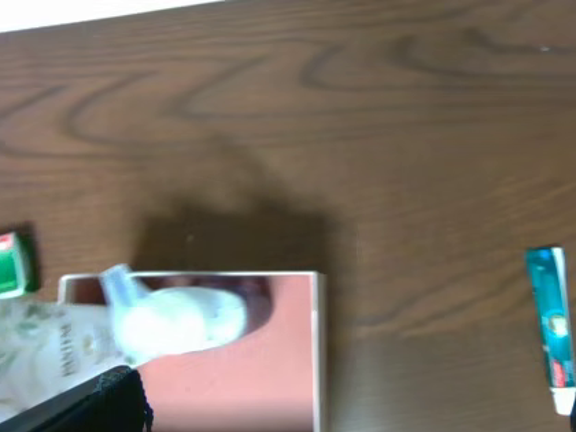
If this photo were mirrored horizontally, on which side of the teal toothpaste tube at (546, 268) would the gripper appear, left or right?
right

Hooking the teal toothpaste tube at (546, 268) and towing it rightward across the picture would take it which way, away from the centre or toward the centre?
away from the centre

